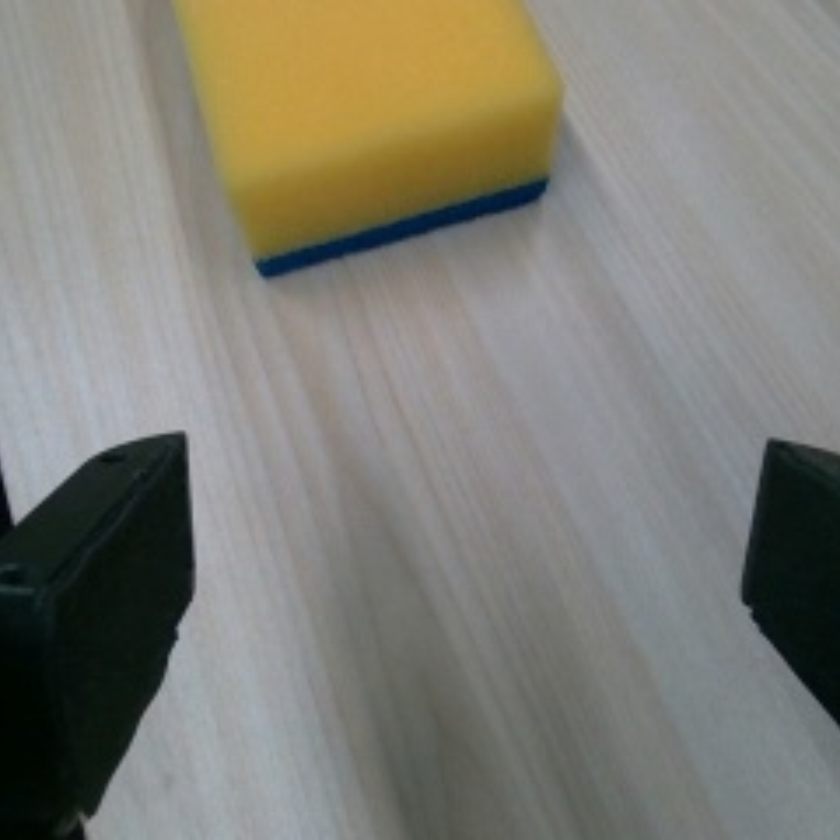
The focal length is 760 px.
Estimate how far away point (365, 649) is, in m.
0.145
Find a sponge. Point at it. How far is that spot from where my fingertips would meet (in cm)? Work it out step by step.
Where the fingertips would meet: at (453, 478), depth ≈ 11.2 cm
Sponge: at (372, 106), depth ≈ 14.4 cm
Ahead = object depth - fingertip depth = 14.4 - 11.2 = 3.2 cm
Right of the fingertips ≈ -1.3 cm
Down from the fingertips ≈ -6.8 cm
Distance = √(ahead² + right² + down²) = √(3.2² + (-1.3)² + (-6.8)²) = 7.6 cm
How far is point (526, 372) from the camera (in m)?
0.161
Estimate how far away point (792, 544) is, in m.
0.081
